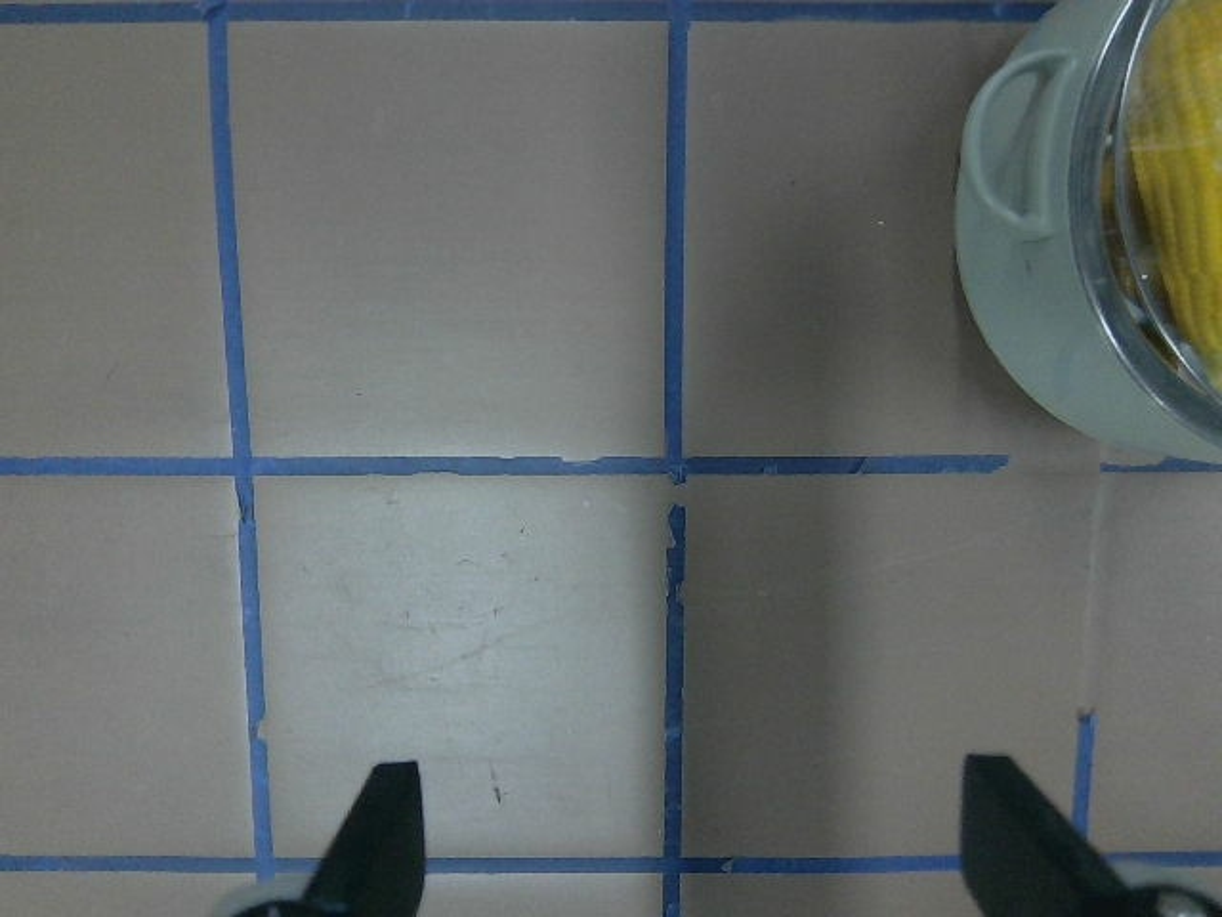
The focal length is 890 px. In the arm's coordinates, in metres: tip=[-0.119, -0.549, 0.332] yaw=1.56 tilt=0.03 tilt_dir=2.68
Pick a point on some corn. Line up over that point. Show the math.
Corn: pixel (1177, 94)
Going straight down, the gripper lands at: (635, 512)
Gap right in the image: about 0.232 m
Gap up in the image: about 0.191 m
Image right, in the arm's axes = (cos(yaw), sin(yaw)) = (cos(1.56), sin(1.56)) = (0.011, 1.000)
Image up, in the arm's axes = (-sin(yaw), cos(yaw)) = (-1.000, 0.011)
Move = gap right * image right + gap up * image up = 0.232 * (0.011, 1.000) + 0.191 * (-1.000, 0.011) = (-0.188, 0.234) m
New position = tip + move = (-0.119, -0.549) + (-0.188, 0.234) = (-0.307, -0.315) m
Length of the move = sqrt((-0.188)^2 + 0.234^2) = 0.300 m
Lined up before the move (within 0.02 m)? 0.300 >= 0.02, so no
